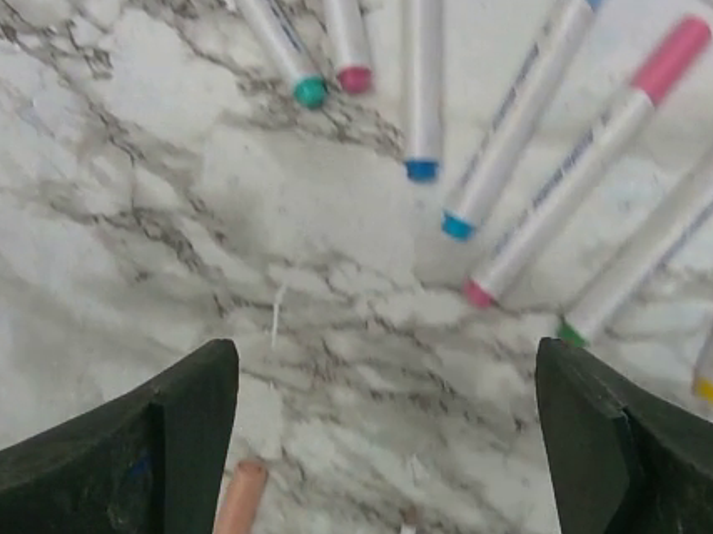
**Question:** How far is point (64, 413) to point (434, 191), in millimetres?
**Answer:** Roughly 177 millimetres in a straight line.

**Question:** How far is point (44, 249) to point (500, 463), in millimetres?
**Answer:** Roughly 200 millimetres in a straight line.

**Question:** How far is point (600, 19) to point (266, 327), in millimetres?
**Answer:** Roughly 167 millimetres in a straight line.

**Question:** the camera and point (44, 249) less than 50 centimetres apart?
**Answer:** Yes

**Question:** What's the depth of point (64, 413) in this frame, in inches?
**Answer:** It's 11.0 inches away.

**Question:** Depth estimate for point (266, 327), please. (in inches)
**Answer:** The depth is 10.2 inches.

